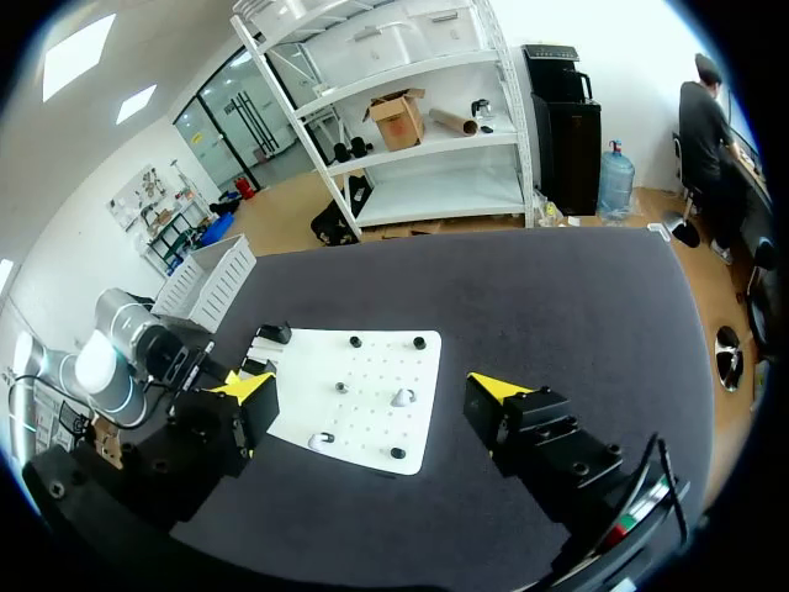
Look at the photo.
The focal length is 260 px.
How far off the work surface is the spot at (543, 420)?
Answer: ~0.176 meters
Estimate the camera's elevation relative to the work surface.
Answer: ~0.261 meters
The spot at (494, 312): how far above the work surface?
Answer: ~0.000 meters
